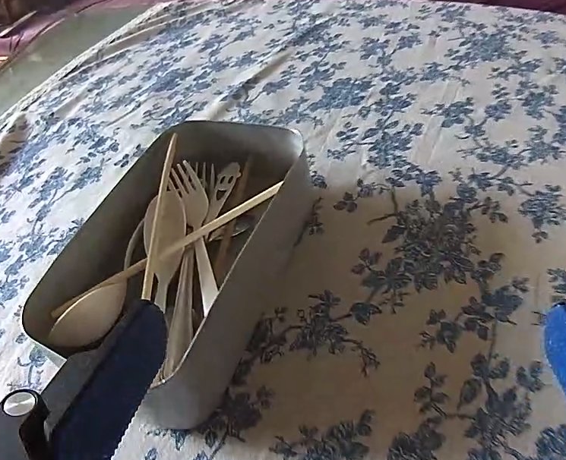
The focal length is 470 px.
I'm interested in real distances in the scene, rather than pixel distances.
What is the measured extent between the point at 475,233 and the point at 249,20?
503mm

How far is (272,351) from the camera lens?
10.55 inches

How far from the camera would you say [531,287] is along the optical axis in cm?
25.7

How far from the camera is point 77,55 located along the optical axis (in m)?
0.704

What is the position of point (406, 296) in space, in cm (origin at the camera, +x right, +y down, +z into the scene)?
(7.3, 4.1, 27.5)

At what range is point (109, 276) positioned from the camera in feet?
1.035

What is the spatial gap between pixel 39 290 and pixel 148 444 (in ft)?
0.367

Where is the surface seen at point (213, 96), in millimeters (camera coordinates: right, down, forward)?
(-79, -143, 493)

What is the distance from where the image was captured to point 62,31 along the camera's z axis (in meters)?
0.847

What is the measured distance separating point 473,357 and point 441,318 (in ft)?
0.104

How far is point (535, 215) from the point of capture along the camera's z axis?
294 millimetres

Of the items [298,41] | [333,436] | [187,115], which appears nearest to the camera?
[333,436]

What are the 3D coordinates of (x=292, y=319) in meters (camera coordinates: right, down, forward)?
(0.005, 0.054, 0.281)

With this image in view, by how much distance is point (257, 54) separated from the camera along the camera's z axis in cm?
55.3

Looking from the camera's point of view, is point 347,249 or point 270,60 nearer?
point 347,249

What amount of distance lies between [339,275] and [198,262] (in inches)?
3.57

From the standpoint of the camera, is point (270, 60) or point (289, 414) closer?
point (289, 414)

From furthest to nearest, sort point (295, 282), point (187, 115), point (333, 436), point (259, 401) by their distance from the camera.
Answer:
point (187, 115)
point (295, 282)
point (259, 401)
point (333, 436)

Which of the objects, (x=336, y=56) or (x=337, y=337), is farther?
(x=336, y=56)

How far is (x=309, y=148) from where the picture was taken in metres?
0.396

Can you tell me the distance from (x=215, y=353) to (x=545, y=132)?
32.1 centimetres

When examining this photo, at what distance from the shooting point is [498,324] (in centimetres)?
24.6

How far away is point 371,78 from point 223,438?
372mm
